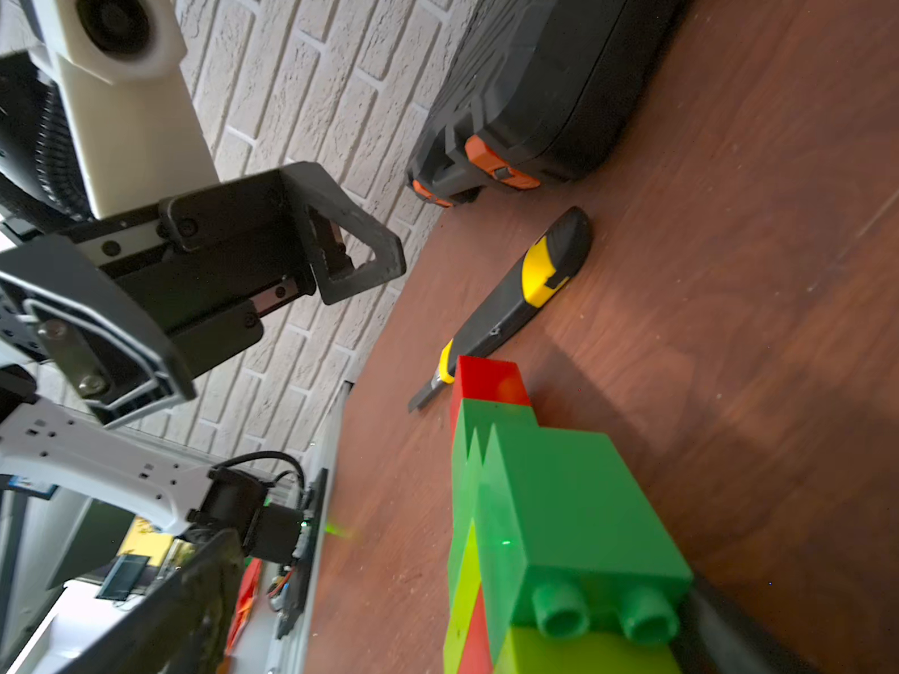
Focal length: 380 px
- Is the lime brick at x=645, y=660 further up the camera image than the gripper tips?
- No.
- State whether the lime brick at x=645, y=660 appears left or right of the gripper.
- Should be right.
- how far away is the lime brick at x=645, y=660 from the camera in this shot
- 2.7 in or so.
